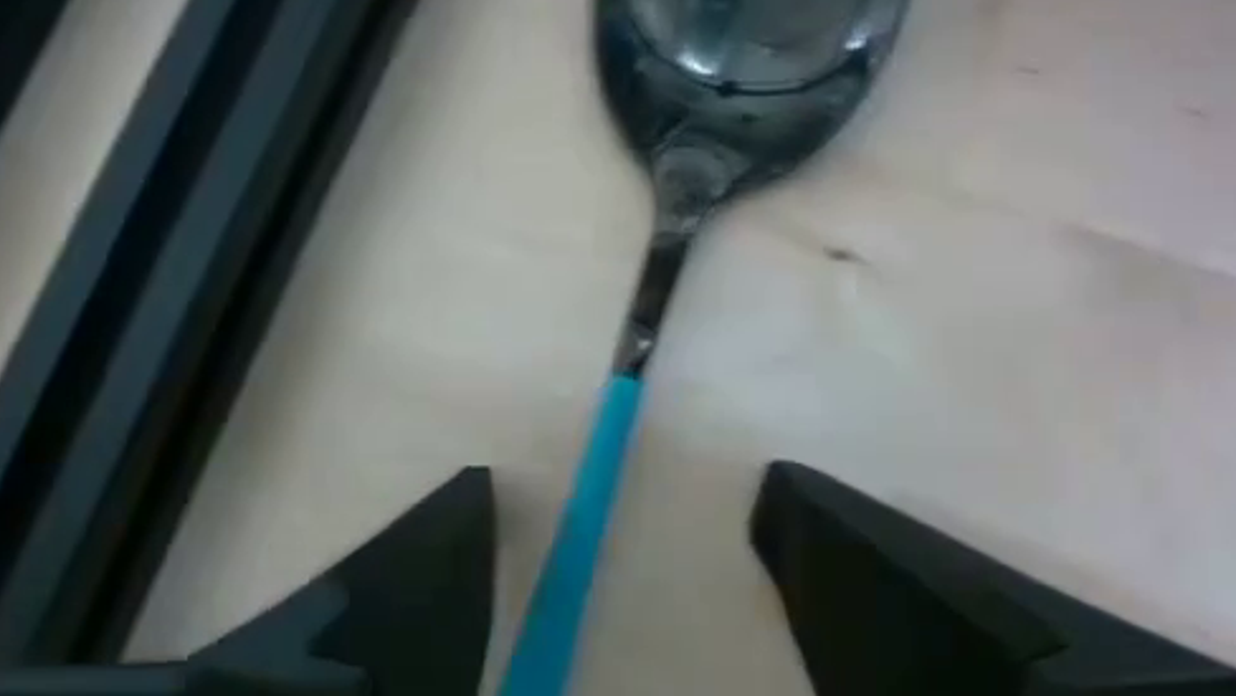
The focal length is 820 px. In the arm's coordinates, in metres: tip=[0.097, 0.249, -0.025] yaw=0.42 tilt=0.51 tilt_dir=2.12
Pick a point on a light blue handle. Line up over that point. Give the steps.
Light blue handle: at (578, 540)
Where the gripper would land: (635, 503)
Offset right in the picture ≈ -0.007 m
Offset up in the picture ≈ -0.004 m
Picture right, in the arm's axes = (cos(yaw), sin(yaw)) = (cos(0.42), sin(0.42)) = (0.913, 0.408)
Picture up, in the arm's axes = (-sin(yaw), cos(yaw)) = (-0.408, 0.913)
Move = offset right × picture right + offset up × picture up = -0.007 × (0.913, 0.408) + (-0.004) × (-0.408, 0.913) = (-0.005, -0.007) m
New position = tip + move = (0.097, 0.249) + (-0.005, -0.007) = (0.092, 0.242) m
Length of the move = √((-0.005)² + (-0.007)²) = 0.009 m
Lined up before the move (within 0.02 m)? 0.009 < 0.02, so yes
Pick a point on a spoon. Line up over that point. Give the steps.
Spoon: at (652, 299)
Where the gripper would land: (635, 503)
Offset right in the picture ≈ 0.002 m
Offset up in the picture ≈ 0.024 m
Picture right, in the arm's axes = (cos(yaw), sin(yaw)) = (cos(0.42), sin(0.42)) = (0.913, 0.408)
Picture up, in the arm's axes = (-sin(yaw), cos(yaw)) = (-0.408, 0.913)
Move = offset right × picture right + offset up × picture up = 0.002 × (0.913, 0.408) + 0.024 × (-0.408, 0.913) = (-0.008, 0.023) m
New position = tip + move = (0.097, 0.249) + (-0.008, 0.023) = (0.089, 0.272) m
Length of the move = √((-0.008)² + 0.023²) = 0.024 m
Lined up before the move (within 0.02 m)? 0.024 ≥ 0.02, so no
